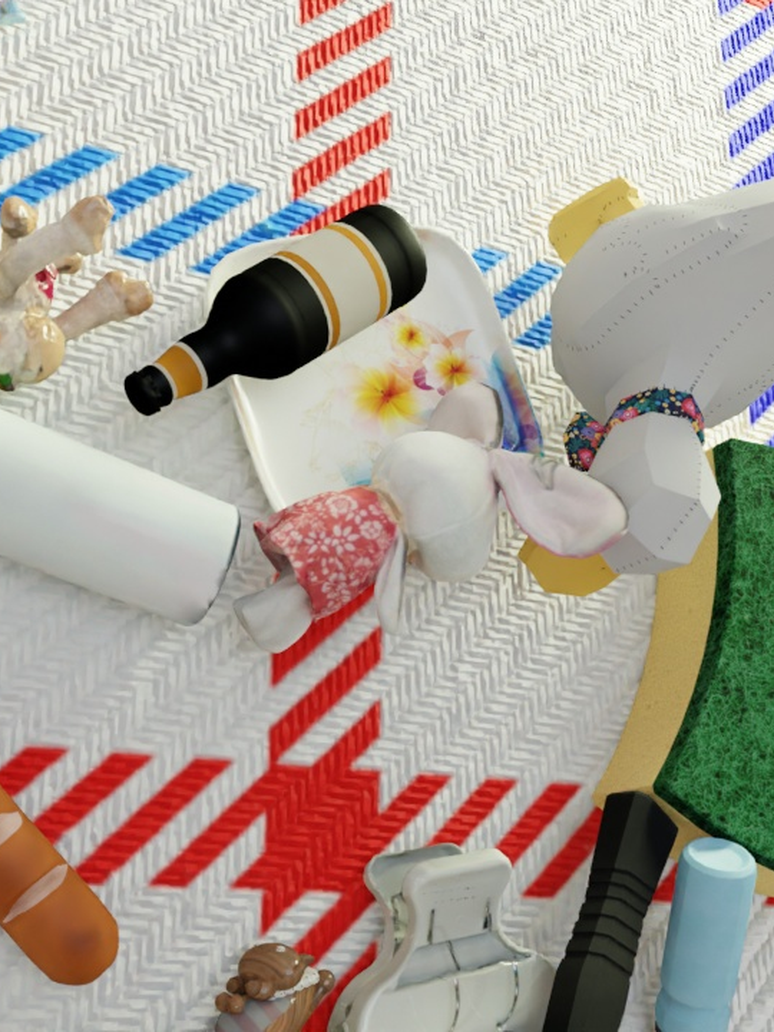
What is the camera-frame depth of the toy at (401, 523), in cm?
67.4
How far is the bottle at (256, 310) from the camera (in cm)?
69.6
